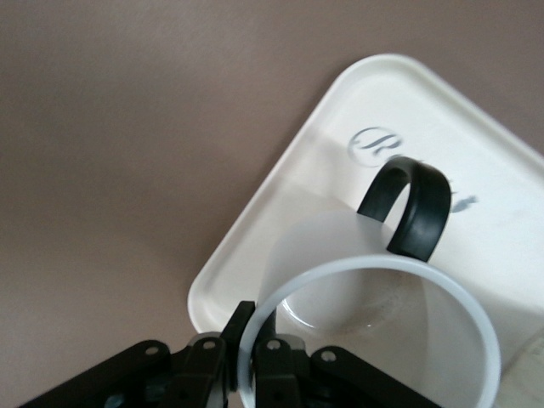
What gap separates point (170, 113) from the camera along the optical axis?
21.1 centimetres

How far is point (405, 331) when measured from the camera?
16.8 cm

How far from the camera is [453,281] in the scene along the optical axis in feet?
0.357

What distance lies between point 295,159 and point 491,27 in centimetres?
13.6

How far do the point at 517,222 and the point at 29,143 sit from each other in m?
0.324

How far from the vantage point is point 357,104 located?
7.79 inches

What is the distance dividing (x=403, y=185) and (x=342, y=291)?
78 mm

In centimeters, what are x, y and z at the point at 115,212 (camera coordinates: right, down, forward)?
(-11.0, 0.4, 22.7)

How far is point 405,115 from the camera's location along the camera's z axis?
0.197m

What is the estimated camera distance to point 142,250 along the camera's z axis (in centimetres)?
23.0

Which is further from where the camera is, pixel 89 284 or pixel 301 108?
pixel 89 284

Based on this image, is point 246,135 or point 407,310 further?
point 246,135

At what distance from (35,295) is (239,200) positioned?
17.2 cm

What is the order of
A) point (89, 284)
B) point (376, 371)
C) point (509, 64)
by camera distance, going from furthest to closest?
point (89, 284), point (509, 64), point (376, 371)

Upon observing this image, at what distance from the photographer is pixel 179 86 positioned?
0.681 ft

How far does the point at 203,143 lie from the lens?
21.3 cm

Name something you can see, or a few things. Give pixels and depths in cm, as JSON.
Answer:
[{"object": "cup", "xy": [374, 315], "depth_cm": 18.9}]

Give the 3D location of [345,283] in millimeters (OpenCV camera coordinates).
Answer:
(40, 43, 188)
